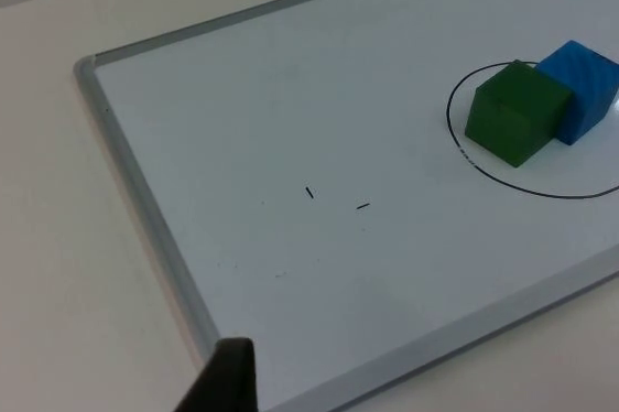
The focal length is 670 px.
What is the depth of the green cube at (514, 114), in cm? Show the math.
Real span ≈ 6.7 cm
Opposite edges: (493, 152), (538, 71)
Span in the image = √((538 − 493)² + (152 − 71)²) = 93 px
Depth = focal length × real span / span in the image = 670 × 6.7 / 93 = 48.3 cm
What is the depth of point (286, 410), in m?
0.396
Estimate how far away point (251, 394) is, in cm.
10.5
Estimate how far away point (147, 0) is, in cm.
68.6
